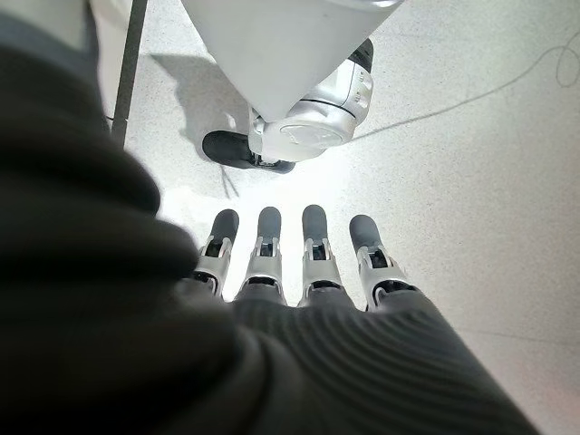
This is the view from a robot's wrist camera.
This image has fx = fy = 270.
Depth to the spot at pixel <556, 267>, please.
~54.9cm
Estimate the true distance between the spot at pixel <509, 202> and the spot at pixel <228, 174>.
~55.7cm
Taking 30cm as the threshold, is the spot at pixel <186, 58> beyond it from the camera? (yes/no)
yes
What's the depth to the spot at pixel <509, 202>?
~53.3cm
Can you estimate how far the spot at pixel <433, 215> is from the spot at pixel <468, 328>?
~24.7cm
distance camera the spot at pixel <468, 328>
~54.4cm
